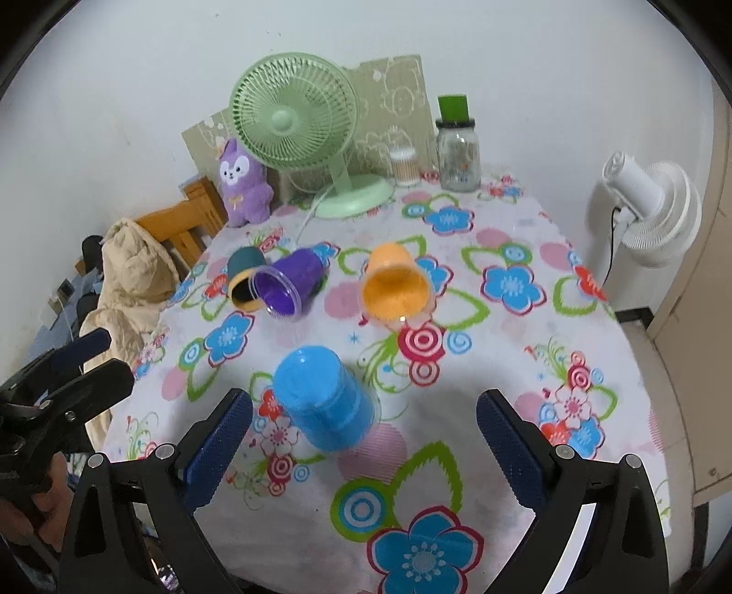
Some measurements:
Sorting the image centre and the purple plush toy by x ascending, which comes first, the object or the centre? the object
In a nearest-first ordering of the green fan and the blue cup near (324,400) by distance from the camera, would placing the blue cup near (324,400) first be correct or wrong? correct
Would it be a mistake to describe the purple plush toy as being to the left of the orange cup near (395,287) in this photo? no
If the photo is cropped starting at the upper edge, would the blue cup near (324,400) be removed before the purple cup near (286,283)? no
